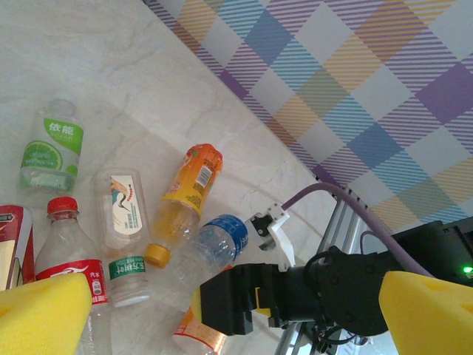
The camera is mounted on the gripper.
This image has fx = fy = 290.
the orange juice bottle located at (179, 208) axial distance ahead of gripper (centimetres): 26.9
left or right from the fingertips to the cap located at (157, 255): left
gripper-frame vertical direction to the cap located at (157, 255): down
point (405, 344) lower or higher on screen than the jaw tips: lower
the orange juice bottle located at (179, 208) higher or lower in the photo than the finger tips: higher
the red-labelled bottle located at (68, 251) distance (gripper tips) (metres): 0.269
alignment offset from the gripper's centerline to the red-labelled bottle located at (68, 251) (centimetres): 17.0 to the left, 12.6 down
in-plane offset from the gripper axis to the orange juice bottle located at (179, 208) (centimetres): 7.1 to the left, 13.8 down
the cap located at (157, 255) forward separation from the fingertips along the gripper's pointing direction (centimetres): 20.7
